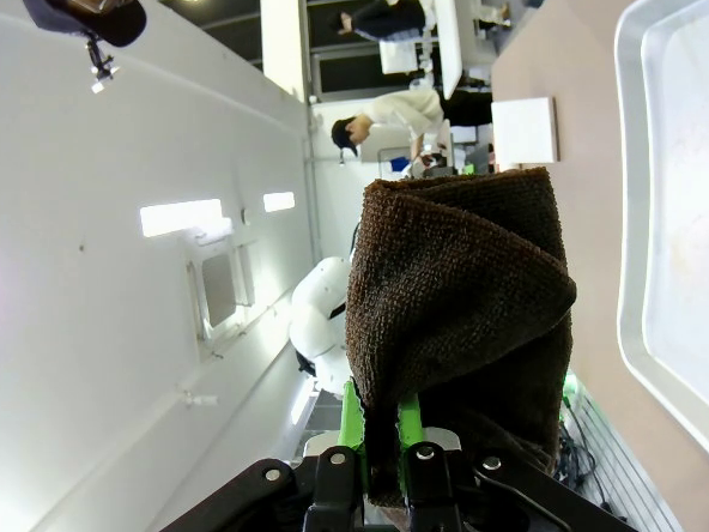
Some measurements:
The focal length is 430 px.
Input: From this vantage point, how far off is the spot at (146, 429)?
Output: 2258 mm
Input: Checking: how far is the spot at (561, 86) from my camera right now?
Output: 585 mm
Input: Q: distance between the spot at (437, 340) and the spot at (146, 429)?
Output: 2636 mm
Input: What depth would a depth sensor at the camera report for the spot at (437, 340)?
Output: 139 mm
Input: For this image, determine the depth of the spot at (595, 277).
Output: 533 mm
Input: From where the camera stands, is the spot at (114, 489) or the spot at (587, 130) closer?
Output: the spot at (587, 130)
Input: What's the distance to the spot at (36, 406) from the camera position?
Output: 1494 mm
